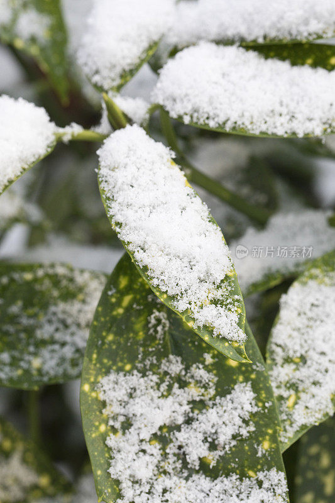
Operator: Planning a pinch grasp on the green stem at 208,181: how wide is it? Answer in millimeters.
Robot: Around 6 mm across.
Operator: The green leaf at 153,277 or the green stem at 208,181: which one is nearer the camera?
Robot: Going with the green leaf.
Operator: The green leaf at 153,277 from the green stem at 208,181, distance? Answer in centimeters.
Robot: Looks like 11.3 cm.
